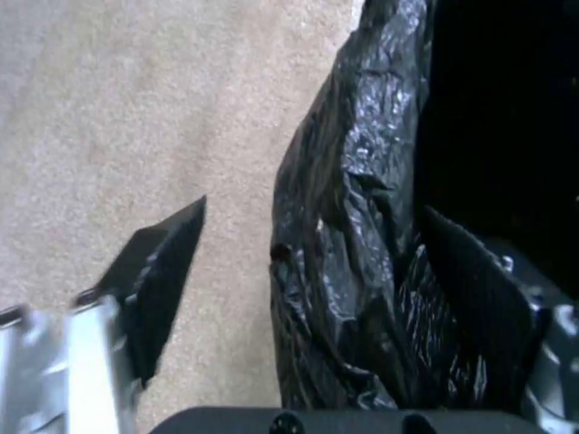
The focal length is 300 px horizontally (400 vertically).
Tell me the distance from the camera to point (84, 138). No need to be exact. Reply in plain English. 33 cm from the camera.
I'd like the distance from the camera to point (173, 108). No need to be exact. Reply in plain English. About 36 cm.
Estimate how far from the lens point (6, 96) is. No need to be exact. Reply in plain English. 32 cm.
What's the depth to point (50, 292)? No need to be exact. Reply in plain English. That's 29 cm.
